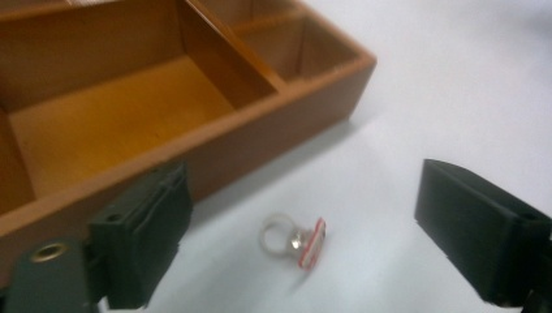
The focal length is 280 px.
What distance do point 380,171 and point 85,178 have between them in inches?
7.02

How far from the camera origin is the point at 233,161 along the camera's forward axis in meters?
0.148

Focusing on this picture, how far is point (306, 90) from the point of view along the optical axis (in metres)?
0.142

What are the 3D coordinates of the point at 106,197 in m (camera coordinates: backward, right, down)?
(-0.105, -0.063, 0.015)

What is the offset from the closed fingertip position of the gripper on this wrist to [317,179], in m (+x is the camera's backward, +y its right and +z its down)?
(-0.064, 0.016, 0.007)

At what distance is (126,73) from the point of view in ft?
0.666

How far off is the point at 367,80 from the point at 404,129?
0.058 m

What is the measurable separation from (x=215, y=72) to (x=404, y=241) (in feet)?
0.525

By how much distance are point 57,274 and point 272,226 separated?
0.112m

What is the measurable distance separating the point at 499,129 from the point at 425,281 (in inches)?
6.03

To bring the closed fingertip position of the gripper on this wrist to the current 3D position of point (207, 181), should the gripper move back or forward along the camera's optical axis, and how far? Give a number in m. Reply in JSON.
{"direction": "forward", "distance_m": 0.033}

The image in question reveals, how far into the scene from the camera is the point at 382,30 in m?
0.286

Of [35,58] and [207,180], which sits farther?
[35,58]

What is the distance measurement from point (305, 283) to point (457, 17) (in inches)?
13.77

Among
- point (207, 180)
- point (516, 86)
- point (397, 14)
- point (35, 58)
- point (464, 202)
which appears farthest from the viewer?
point (397, 14)

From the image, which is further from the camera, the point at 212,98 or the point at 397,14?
the point at 397,14

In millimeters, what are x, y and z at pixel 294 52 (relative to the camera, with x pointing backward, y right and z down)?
(-207, 14, -76)

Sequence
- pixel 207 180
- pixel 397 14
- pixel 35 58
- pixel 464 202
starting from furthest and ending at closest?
pixel 397 14, pixel 35 58, pixel 207 180, pixel 464 202

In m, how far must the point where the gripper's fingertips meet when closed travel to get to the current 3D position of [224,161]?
0.045

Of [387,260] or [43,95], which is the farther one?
[43,95]

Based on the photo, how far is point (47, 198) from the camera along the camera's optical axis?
95 mm

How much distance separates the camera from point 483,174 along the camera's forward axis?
197 millimetres

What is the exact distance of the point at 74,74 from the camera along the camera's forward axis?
183mm

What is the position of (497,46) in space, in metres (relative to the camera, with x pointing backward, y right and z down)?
(-0.301, 0.238, -0.119)

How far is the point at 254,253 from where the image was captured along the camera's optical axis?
0.147 meters

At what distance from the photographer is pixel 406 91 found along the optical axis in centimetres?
23.7

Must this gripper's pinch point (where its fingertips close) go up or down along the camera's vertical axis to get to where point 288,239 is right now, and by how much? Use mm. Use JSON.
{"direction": "down", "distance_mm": 37}
